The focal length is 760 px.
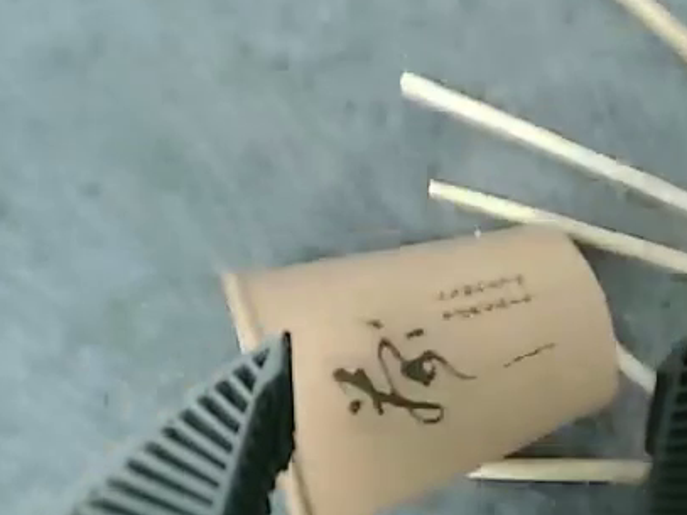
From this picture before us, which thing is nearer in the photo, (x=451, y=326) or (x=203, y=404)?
(x=203, y=404)

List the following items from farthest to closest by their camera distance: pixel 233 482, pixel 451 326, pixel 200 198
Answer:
pixel 200 198 → pixel 451 326 → pixel 233 482

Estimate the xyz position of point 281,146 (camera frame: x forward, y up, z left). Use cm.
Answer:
(25.0, 3.7, 2.1)

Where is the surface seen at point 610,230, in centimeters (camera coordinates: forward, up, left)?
(23.4, 0.8, -8.3)

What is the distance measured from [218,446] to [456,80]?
0.18 m

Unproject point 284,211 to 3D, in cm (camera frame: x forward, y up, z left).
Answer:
(24.4, 1.5, 1.9)

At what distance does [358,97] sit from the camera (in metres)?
0.25

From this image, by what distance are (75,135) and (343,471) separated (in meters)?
0.15

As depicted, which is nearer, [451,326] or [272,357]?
[272,357]

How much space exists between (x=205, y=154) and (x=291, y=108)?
0.106ft

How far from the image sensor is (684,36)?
0.25 m

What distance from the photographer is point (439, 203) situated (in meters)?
0.24

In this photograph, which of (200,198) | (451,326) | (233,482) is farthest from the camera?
(200,198)

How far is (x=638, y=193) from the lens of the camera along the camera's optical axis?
23.6 centimetres

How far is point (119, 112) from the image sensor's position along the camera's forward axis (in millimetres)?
257

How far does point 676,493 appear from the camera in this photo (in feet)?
0.28

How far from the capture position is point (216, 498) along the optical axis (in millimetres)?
91

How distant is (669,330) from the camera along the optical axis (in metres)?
0.23

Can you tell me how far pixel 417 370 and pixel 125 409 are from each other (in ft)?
0.33

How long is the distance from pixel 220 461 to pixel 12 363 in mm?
164

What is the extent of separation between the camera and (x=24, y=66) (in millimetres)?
265

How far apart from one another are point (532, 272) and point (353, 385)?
55 mm

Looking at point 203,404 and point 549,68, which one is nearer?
point 203,404
